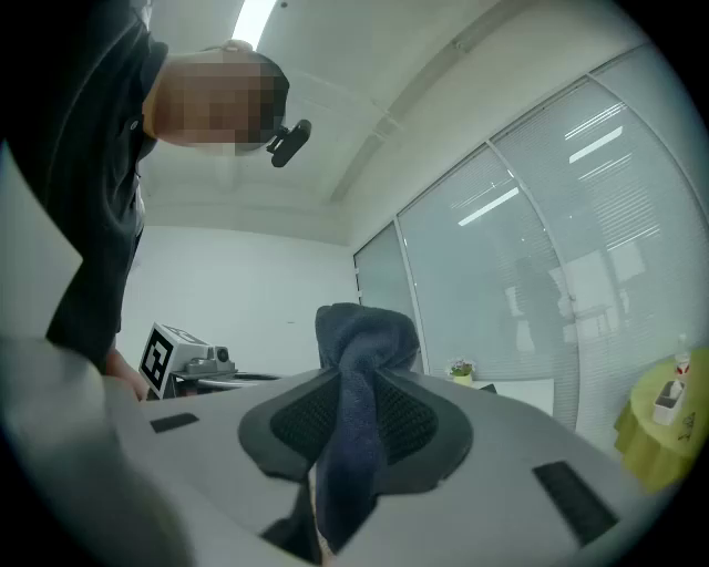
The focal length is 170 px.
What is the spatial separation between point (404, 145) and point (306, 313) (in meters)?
2.187

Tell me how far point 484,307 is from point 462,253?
1.334 ft

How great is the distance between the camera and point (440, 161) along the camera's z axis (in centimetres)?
115.9

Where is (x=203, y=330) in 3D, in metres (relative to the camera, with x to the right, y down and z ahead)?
(-1.544, 0.496, 1.318)

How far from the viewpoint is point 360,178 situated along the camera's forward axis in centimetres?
223.4

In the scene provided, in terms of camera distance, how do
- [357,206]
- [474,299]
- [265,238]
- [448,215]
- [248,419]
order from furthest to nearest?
[357,206], [265,238], [448,215], [474,299], [248,419]

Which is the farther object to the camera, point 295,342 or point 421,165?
point 295,342

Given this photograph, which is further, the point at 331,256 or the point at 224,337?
the point at 331,256

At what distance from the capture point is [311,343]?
5.800 ft

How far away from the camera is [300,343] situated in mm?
1717

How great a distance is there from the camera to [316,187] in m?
2.397

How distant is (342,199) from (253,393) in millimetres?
2966

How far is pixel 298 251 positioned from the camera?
204.0 centimetres

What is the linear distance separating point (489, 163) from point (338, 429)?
1510 mm

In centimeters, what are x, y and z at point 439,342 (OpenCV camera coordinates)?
(66.3, 48.3, 120.2)

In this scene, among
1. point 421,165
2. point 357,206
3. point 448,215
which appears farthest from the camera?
point 357,206

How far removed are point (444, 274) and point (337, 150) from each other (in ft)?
6.552

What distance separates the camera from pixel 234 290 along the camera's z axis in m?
1.577

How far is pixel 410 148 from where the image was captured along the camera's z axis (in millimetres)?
1429

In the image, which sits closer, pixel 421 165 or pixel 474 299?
pixel 474 299

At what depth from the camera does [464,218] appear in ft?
3.425

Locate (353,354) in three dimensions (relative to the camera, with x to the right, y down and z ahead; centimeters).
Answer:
(-0.1, 4.7, 10.3)

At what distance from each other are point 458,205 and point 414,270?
64.6 cm
